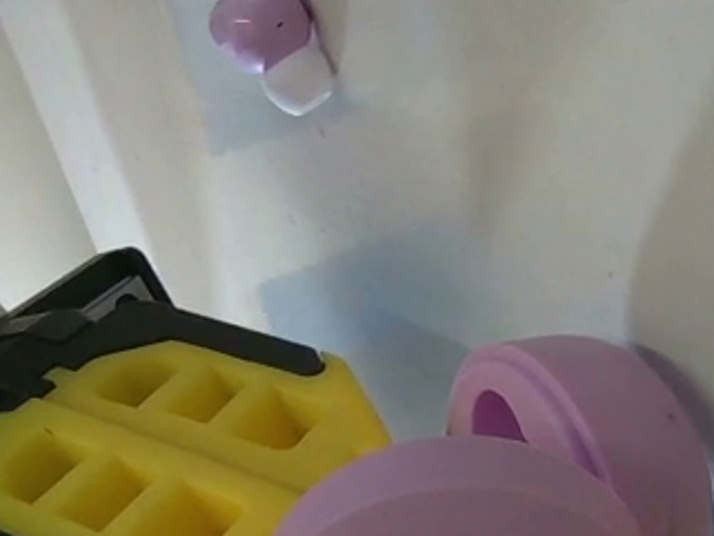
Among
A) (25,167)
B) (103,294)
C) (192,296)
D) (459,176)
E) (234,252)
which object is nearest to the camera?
(459,176)

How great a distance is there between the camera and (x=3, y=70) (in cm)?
68.7

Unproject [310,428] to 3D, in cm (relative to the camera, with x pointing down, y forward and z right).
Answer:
(2.2, 11.9, -0.6)

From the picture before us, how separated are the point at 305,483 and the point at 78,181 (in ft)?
1.870

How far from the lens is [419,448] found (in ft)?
0.257

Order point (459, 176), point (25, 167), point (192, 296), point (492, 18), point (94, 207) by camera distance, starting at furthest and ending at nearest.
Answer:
point (25, 167) → point (94, 207) → point (192, 296) → point (459, 176) → point (492, 18)

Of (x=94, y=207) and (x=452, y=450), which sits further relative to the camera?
(x=94, y=207)

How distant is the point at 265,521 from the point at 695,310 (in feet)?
0.177

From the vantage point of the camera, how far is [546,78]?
0.104 metres

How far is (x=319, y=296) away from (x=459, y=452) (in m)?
0.146

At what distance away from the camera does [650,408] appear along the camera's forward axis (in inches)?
3.61

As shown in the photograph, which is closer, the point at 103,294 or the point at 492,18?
the point at 492,18

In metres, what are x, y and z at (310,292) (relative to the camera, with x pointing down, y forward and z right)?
(0.007, 0.225, -0.011)

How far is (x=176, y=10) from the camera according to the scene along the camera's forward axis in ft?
0.778

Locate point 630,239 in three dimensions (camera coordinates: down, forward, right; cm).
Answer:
(-0.3, 9.9, 3.2)

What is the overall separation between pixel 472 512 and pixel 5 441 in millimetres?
71

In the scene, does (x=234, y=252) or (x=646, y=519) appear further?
(x=234, y=252)

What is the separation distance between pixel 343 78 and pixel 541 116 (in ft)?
0.186

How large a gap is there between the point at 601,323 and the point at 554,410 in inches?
0.97

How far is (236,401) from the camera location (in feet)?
0.392

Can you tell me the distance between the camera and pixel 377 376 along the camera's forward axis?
0.665 feet

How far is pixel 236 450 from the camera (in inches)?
4.38

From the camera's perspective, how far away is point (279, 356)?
0.416ft
